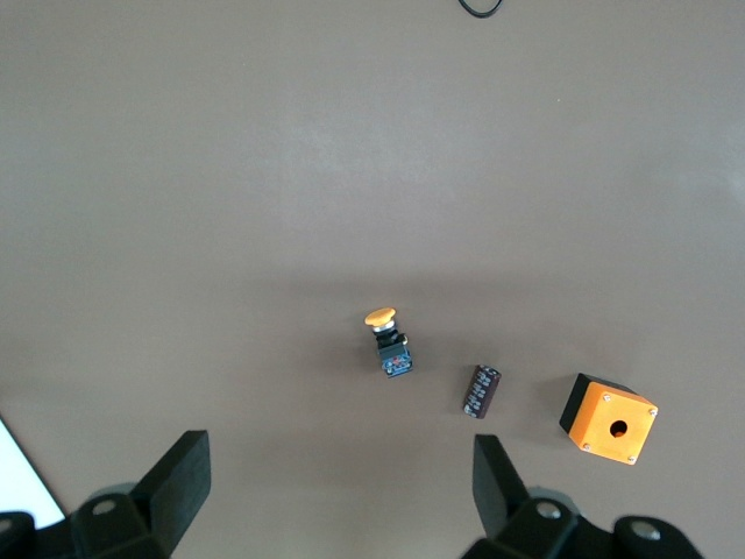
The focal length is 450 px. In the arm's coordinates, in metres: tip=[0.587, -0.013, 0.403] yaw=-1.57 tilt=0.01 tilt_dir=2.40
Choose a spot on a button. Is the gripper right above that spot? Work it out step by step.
Button: pixel (389, 344)
Going straight down, the gripper lands at: (365, 289)
Gap right in the picture ≈ 0.028 m
Gap up in the picture ≈ -0.064 m
Picture right, in the arm's axes = (cos(yaw), sin(yaw)) = (cos(-1.57), sin(-1.57)) = (0.001, -1.000)
Picture up, in the arm's axes = (-sin(yaw), cos(yaw)) = (1.000, 0.001)
Move = gap right * picture right + gap up * picture up = 0.028 * (0.001, -1.000) + (-0.064) * (1.000, 0.001) = (-0.064, -0.028) m
New position = tip + move = (0.587, -0.013) + (-0.064, -0.028) = (0.523, -0.041) m
Distance to move = sqrt((-0.064)^2 + (-0.028)^2) = 0.070 m
Lined up (within 0.02 m)? 0.070 >= 0.02, so no
